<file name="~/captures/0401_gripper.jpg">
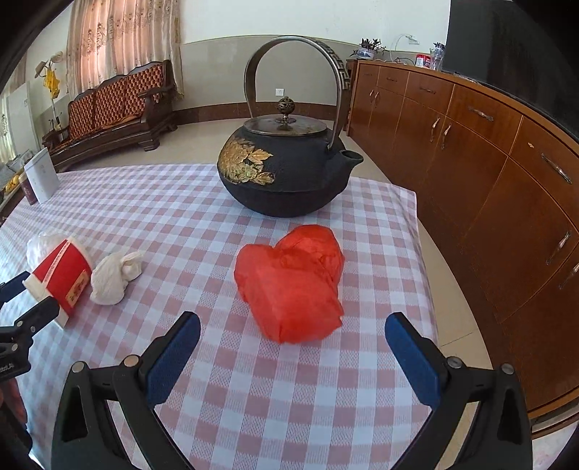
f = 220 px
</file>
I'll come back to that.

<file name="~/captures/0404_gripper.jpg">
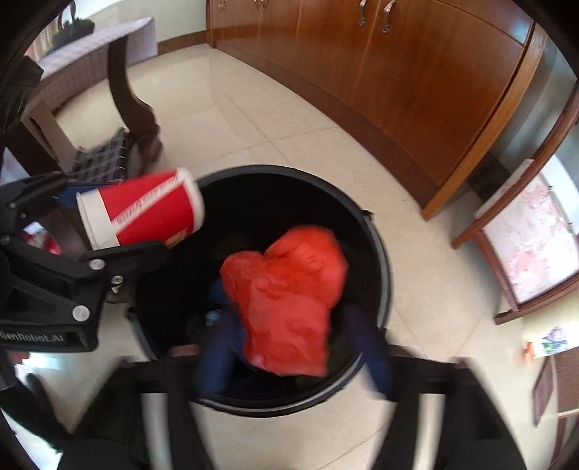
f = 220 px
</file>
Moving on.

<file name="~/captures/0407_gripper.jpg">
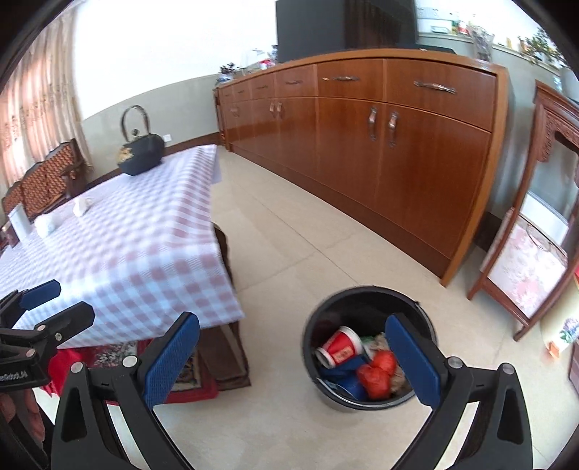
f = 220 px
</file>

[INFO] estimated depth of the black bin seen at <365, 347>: 44.0 cm.
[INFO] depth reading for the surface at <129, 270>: 18.7 cm.
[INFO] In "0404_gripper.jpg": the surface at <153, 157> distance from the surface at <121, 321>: 44.3 cm.
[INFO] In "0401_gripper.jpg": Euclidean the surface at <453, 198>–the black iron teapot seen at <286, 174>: 89.6 cm.
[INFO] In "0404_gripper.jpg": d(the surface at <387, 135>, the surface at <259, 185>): 49.1 cm.
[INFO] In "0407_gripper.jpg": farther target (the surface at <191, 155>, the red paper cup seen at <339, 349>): The surface at <191, 155>.
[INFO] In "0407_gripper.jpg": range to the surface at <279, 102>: 108.5 cm.
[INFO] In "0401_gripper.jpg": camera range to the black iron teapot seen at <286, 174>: 17.9 cm.
